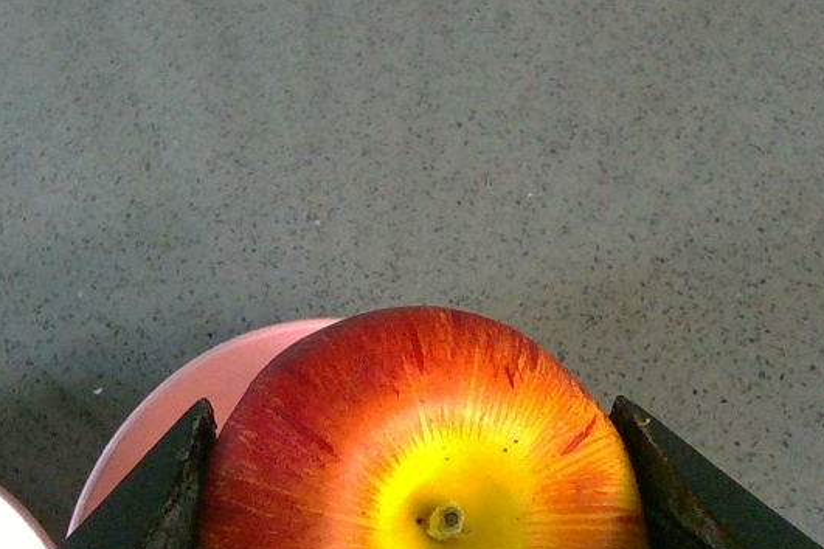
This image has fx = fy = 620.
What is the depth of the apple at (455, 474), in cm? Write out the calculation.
Actual size ~ 5.8 cm
Endpoints: (207, 474), (632, 474)
Size in the image = 632 - 207 = 425 px
Depth = focal length * actual size / size in the image = 620 * 5.8 / 425 = 8.5 cm
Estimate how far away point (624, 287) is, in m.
0.259
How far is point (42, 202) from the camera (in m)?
0.274
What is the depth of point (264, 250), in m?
0.265
